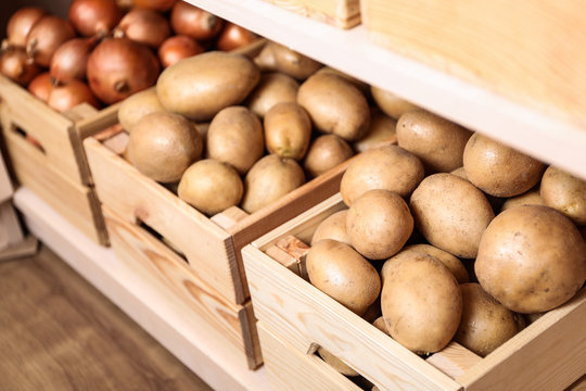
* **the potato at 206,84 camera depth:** 41 inches
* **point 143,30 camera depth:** 48 inches
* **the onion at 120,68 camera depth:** 46 inches
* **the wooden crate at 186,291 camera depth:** 42 inches
